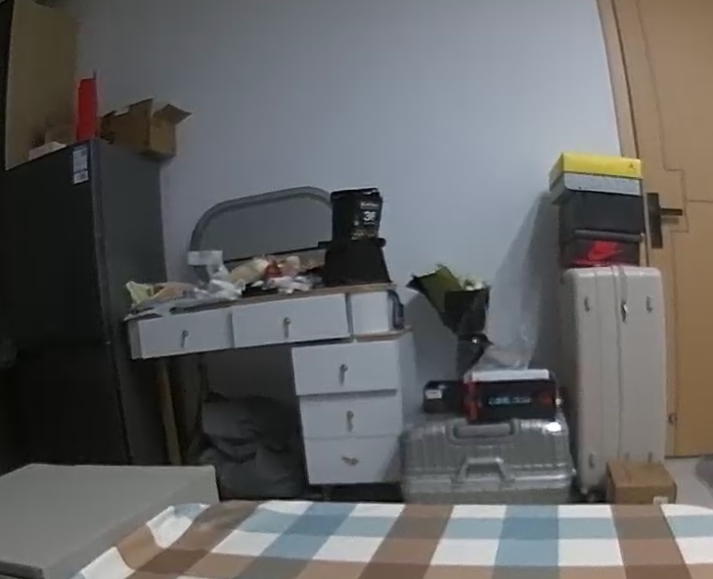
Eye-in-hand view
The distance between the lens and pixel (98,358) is 2.070 meters.
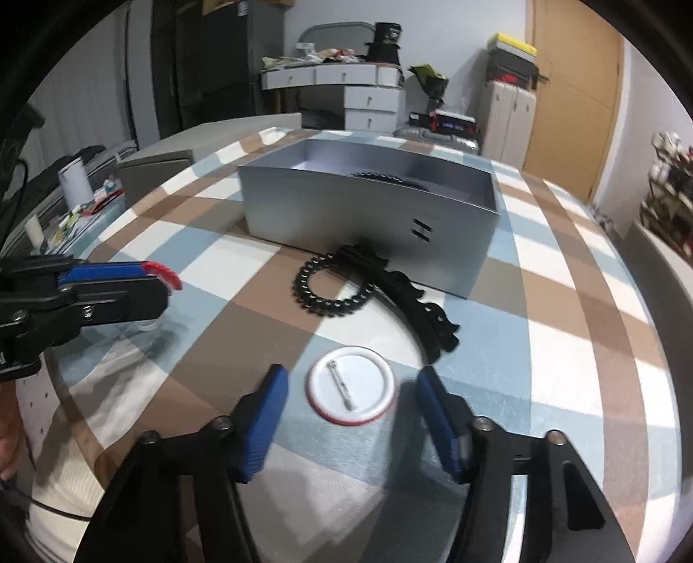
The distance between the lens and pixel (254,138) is 0.445 meters.
